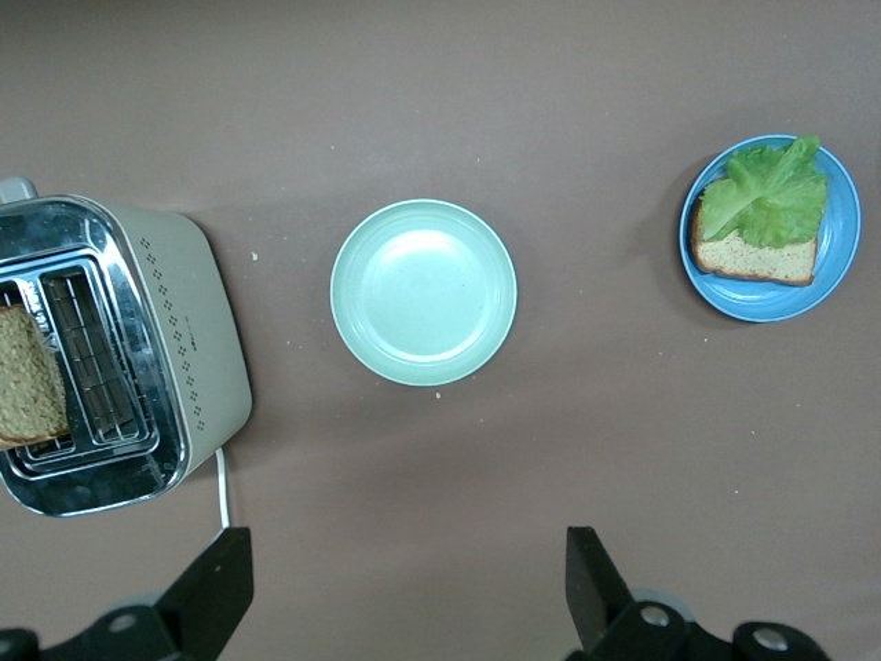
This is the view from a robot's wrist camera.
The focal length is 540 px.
(1) In which direction, left or right, would the blue plate at pixel (745, 299) travel across the frame if it were taken away from the middle?
Solution: right
(2) If this picture were projected onto a translucent screen, which side would the toaster be on for someone watching from behind it: left or right?
Solution: right
(3) Was the camera aimed too far left to have the toaster centred?
Solution: no
